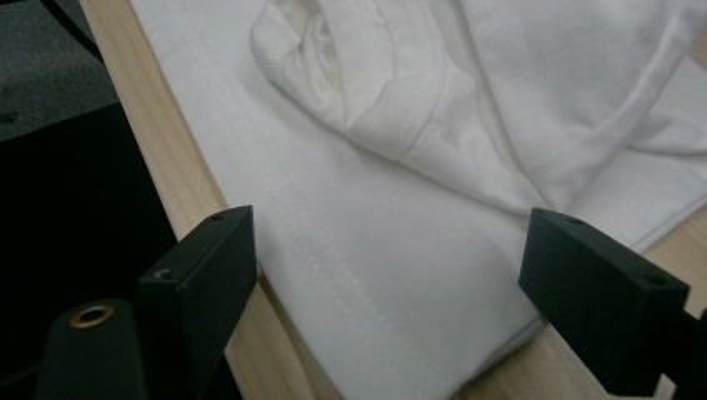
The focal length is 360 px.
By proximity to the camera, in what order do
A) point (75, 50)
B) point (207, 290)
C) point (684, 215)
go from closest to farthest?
point (207, 290), point (684, 215), point (75, 50)

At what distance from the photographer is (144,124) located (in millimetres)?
129

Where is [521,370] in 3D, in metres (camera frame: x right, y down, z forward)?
(0.042, 0.043, 0.090)

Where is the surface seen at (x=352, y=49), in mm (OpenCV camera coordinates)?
(0, -52, 125)

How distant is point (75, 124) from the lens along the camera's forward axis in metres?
0.324

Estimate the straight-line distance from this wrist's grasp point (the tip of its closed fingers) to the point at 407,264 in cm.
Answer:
1.7

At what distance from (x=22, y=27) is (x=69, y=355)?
169.3 cm

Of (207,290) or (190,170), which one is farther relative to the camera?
(190,170)

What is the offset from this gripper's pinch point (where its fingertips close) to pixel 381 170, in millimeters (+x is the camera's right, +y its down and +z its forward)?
(0, -16, 6)

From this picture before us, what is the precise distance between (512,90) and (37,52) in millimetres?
1550

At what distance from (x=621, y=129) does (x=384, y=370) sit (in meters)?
0.093

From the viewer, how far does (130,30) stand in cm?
15.4

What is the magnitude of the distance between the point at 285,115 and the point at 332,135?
0.063ft

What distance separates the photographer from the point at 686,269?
4.05 inches

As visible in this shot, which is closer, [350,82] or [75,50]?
[350,82]

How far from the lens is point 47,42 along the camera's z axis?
1.179 meters

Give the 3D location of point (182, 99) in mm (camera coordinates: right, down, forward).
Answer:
(-63, -37, 134)

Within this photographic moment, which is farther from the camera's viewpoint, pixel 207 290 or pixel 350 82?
pixel 350 82

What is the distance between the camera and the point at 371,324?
0.094m

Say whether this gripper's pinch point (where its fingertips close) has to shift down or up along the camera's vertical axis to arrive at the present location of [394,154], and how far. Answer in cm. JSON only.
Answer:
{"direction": "up", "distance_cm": 2.1}

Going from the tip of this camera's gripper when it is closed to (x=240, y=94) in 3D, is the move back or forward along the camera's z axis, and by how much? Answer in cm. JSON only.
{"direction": "forward", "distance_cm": 2.3}

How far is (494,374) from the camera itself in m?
0.090

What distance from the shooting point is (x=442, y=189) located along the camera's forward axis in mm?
115

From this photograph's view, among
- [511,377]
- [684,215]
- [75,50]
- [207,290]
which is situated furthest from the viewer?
[75,50]

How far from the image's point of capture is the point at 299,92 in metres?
0.126

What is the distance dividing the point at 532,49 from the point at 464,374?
9.4 centimetres

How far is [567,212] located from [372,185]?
0.198 ft
